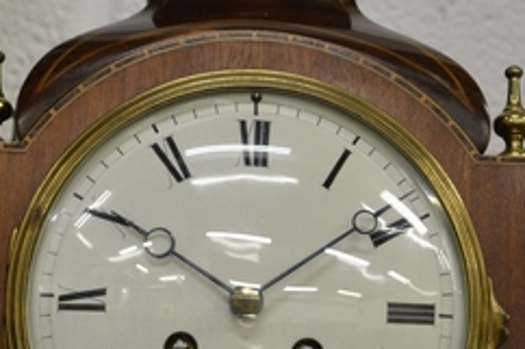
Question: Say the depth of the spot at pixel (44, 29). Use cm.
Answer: 110.2

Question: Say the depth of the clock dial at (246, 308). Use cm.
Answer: 86.2

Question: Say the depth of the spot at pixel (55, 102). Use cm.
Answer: 89.6

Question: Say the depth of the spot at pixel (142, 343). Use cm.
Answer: 86.6

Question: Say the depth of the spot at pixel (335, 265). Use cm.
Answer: 87.1

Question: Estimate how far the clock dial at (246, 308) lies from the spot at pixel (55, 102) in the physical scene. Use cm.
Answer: 10.3

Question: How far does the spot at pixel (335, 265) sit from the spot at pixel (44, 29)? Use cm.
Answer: 27.8

